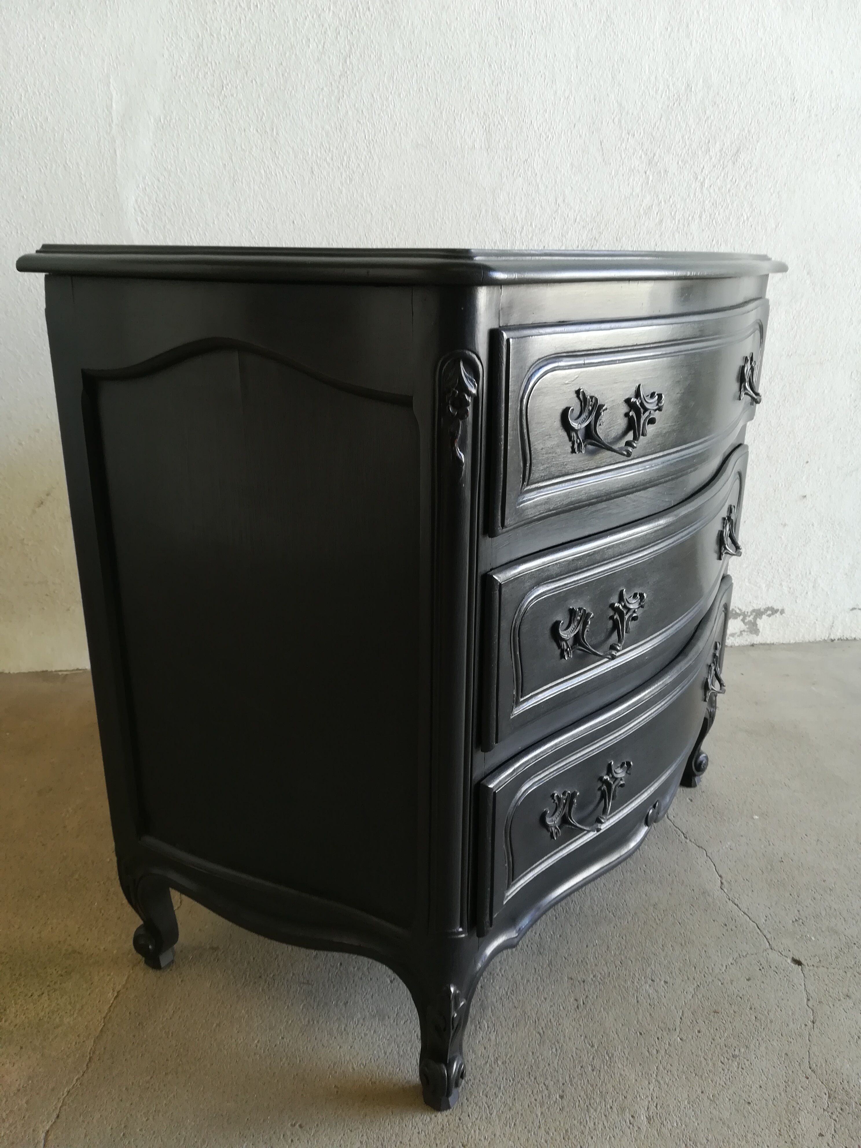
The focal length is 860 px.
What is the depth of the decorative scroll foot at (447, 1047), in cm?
86.9
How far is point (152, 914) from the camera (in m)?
1.022
